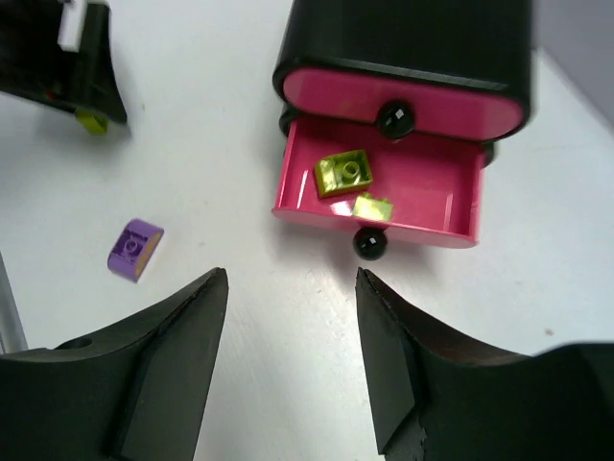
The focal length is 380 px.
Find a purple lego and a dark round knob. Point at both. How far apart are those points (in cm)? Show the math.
Purple lego: at (139, 239), depth: about 39.6 cm
Dark round knob: at (369, 240), depth: about 31.5 cm
Gap across the image: about 23.0 cm
Depth gap = 39.6 - 31.5 = 8.1 cm
Distance = sqrt(gap across the image^2 + depth gap^2) = sqrt(23.0^2 + 8.1^2) = 24.4 cm
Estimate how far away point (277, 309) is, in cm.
39.2
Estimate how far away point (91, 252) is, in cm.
41.3
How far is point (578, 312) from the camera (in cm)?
38.7
